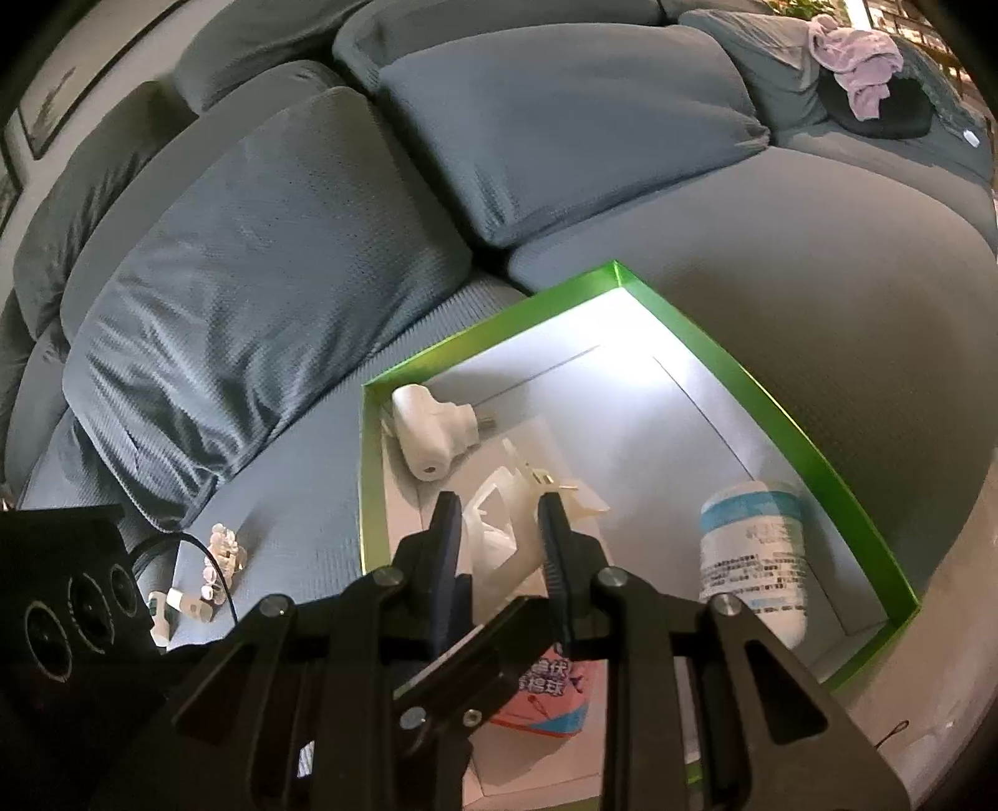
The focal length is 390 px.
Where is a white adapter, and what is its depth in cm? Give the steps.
Position in the image: (430, 430)
Endpoints: (392, 421), (468, 453)
Size in the image = sqrt((468 - 392)^2 + (453 - 421)^2) = 82 px
True size ≈ 5.4 cm
Distance from the camera = focal length * true size / size in the image = 390 * 5.4 / 82 = 25.7 cm
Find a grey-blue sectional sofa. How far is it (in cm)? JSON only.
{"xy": [716, 226], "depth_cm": 34.0}
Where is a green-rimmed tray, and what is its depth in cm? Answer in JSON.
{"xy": [792, 441], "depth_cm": 13.0}
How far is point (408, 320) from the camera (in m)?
0.429
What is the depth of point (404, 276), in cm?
39.9
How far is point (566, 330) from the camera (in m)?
0.263
